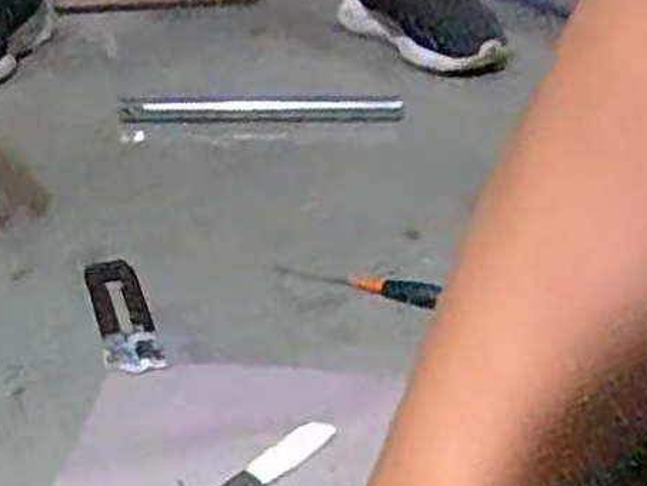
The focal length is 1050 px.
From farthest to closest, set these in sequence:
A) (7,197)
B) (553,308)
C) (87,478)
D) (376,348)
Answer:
(7,197) → (376,348) → (87,478) → (553,308)

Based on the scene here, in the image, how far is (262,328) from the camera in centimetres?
78.2

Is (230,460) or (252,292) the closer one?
(230,460)

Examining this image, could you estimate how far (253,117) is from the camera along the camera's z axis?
1.12m

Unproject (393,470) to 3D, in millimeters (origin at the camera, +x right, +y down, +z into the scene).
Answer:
(23, 78, 364)

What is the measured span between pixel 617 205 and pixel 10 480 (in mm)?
434

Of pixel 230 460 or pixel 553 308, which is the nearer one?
pixel 553 308

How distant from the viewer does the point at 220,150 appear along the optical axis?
1.09 m

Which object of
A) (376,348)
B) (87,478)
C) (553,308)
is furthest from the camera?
(376,348)

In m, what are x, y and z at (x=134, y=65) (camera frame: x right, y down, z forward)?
(-0.243, -0.229, 1.342)

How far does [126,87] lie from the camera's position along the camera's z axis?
4.263ft

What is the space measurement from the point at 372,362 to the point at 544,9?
77.0cm

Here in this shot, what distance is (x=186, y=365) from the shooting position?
2.424 feet

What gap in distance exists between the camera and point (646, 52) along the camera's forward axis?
346 millimetres

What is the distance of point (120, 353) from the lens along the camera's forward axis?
2.452ft

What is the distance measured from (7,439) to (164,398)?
4.37 inches

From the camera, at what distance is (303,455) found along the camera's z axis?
2.155ft

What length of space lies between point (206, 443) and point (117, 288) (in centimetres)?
21.0

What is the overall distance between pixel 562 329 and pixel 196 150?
787 millimetres

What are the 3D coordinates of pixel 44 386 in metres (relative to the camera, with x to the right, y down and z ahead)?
(-0.196, 0.101, 0.716)

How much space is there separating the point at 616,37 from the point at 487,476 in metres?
0.14

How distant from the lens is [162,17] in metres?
1.42
